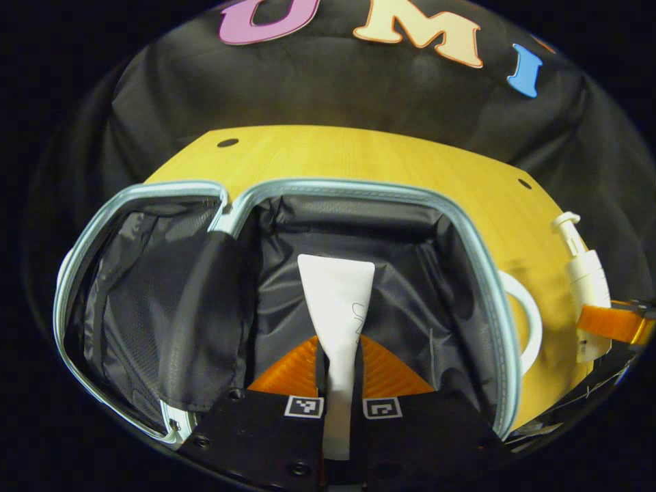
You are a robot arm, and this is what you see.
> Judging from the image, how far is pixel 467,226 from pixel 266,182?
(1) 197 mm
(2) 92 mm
1
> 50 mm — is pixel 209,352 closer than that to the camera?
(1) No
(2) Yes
1
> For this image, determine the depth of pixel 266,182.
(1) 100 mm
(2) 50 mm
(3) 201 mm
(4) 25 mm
3
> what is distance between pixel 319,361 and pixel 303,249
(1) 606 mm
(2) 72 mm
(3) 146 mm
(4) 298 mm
3
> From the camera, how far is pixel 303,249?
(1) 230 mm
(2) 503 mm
1
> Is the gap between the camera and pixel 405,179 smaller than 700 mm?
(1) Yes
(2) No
1
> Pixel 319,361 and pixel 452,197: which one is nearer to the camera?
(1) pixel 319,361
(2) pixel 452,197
1
